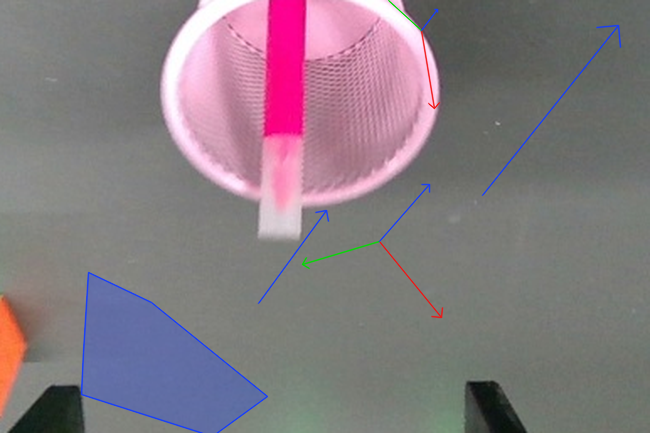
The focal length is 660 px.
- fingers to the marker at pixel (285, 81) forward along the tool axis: 7.0 centimetres
